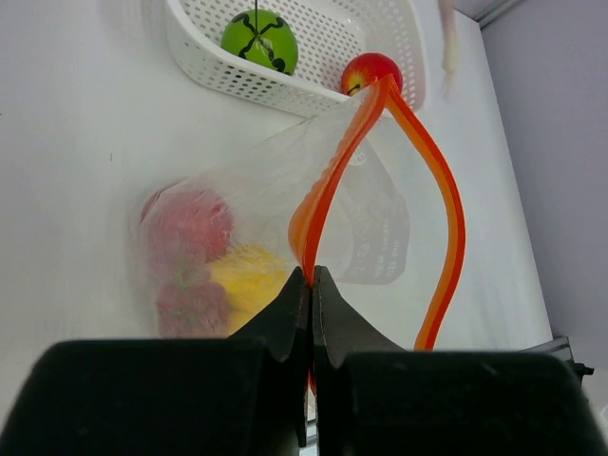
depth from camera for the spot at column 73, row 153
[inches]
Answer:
Roughly 12.7 in from the viewpoint.
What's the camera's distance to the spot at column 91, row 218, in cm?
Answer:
Estimated at 32.0 cm.
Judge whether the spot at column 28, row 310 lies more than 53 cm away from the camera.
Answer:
Nope
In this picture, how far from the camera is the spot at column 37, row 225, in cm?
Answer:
I'd estimate 29.7 cm.
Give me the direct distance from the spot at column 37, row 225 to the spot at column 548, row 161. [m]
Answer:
Just about 0.851 m.
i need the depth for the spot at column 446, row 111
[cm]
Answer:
67.3 cm or so.
